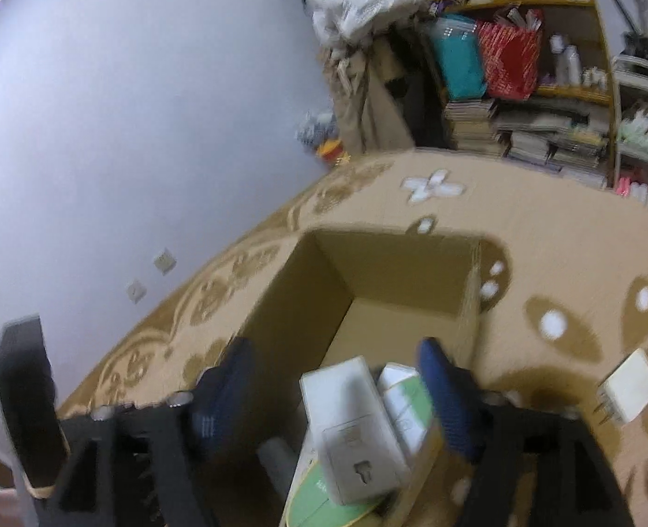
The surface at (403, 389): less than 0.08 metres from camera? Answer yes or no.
No.
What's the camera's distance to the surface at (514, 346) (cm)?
19.8 centimetres.
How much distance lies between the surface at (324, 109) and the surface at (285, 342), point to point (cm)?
134.4 centimetres.
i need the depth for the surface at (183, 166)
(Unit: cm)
108.6 centimetres.
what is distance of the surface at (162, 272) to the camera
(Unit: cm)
118.5 centimetres.
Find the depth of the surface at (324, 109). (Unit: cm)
128.6 centimetres.
